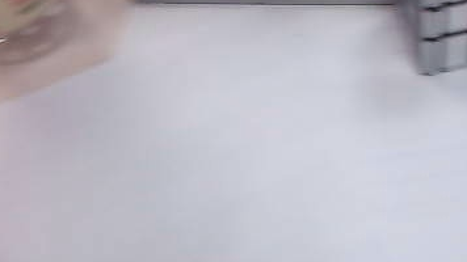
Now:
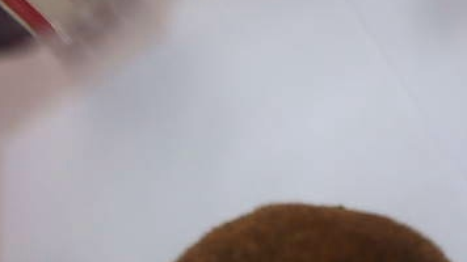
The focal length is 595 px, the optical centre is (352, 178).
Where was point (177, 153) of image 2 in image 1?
[124, 180]
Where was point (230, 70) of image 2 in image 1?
[179, 107]
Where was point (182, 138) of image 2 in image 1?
[129, 166]
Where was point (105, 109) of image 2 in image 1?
[41, 124]
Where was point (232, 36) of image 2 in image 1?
[181, 75]
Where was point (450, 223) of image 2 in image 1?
out of view
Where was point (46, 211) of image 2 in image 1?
out of view
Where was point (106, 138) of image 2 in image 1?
[44, 154]
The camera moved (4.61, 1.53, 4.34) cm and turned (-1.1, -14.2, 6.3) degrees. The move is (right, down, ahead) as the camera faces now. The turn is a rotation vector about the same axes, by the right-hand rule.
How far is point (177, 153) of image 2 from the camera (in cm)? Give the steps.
Same point in image 1: (124, 180)
Lens distortion: small
Corrected for the turn = (124, 180) rotated by (1.1, 14.2, -6.3) degrees = (282, 184)
Disparity in x = 282 - 177 = 105 px
Pixels from centre = 282 - 352 = -70 px
Depth = (focal length * move right - pixels from centre * move ahead) / disparity = (595 * 4.61 - (-70) * 4.34) / 105 = (2742.95 - (-303.8)) / 105 = 3046.75 / 105 = 29.0 cm
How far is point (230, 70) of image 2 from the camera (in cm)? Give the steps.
Same point in image 1: (179, 107)
Lens distortion: small
Corrected for the turn = (179, 107) rotated by (1.1, 14.2, -6.3) degrees = (324, 109)
Disparity in x = 324 - 230 = 94 px
Pixels from centre = 324 - 352 = -28 px
Depth = (focal length * move right - pixels from centre * move ahead) / disparity = (595 * 4.61 - (-28) * 4.34) / 94 = (2742.95 - (-121.52)) / 94 = 2864.47 / 94 = 30.5 cm
